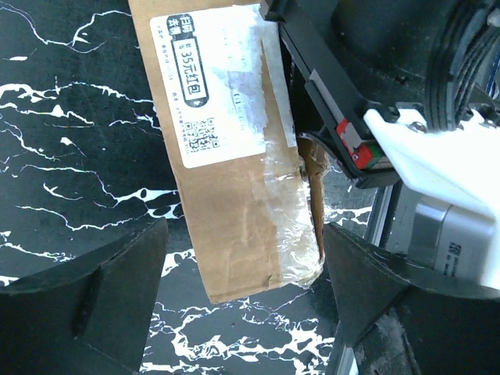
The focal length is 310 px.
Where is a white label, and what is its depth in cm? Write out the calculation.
Pixel: (208, 50)
Endpoints: (167, 94), (260, 75)
Size in the image = √((260 - 167)² + (94 - 75)²) = 95 px
Physical size ≈ 5.0 cm
Depth = focal length × physical size / size in the image = 310 × 5.0 / 95 = 16.3 cm
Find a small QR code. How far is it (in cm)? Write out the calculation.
Pixel: (200, 137)
Endpoints: (183, 139), (216, 132)
Size in the image = √((216 - 183)² + (139 - 132)²) = 34 px
Physical size ≈ 1.8 cm
Depth = focal length × physical size / size in the image = 310 × 1.8 / 34 = 16.4 cm
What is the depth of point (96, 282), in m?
0.079
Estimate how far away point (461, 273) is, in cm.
8.5
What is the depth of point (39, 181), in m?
0.223
